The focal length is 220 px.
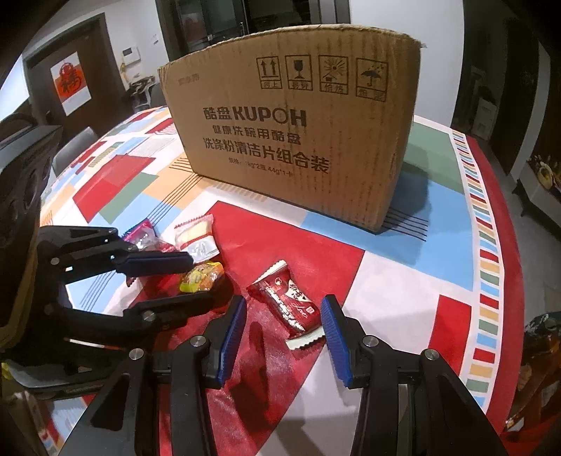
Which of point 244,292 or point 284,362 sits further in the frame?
point 244,292

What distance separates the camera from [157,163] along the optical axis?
1.023 ft

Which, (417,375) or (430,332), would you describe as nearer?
(417,375)

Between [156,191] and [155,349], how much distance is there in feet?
0.695

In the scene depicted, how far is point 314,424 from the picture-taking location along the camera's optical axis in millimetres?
95

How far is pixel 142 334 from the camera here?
0.084 meters

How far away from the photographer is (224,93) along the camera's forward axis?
134 millimetres

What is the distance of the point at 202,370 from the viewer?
66 mm

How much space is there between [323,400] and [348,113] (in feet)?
0.561

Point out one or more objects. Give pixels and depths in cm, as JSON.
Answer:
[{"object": "dark red wrapped snack", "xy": [290, 305], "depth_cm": 12.8}]

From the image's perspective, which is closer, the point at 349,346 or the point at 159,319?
the point at 349,346

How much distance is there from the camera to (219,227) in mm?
198

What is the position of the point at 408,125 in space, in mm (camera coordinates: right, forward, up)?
(71, 95, 66)

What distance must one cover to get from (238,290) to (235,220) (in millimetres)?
73

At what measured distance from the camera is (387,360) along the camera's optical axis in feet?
0.211

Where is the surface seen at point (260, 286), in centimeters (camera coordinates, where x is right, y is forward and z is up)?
(-1.5, 14.3, -3.0)

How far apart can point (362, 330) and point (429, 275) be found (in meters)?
0.100

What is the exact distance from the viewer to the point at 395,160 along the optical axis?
112mm
